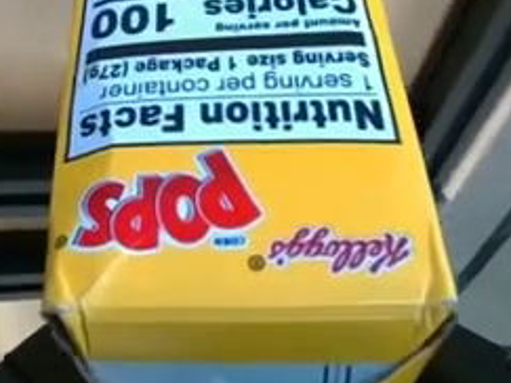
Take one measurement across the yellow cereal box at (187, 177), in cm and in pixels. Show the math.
True size ≈ 3.8 cm
Opposite edges: (55, 177), (425, 177)
Apparent size = 425 - 55 = 370 px
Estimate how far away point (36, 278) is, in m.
0.257
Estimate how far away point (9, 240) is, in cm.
25.1
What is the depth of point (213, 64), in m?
0.077
